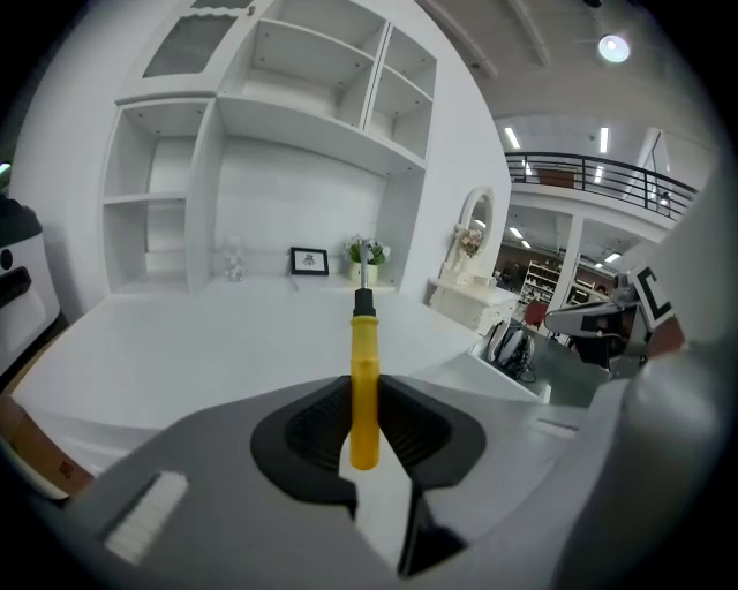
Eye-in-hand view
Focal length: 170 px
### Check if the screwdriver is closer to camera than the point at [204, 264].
yep

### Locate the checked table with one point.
not in view

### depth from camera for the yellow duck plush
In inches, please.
can't see any yellow duck plush

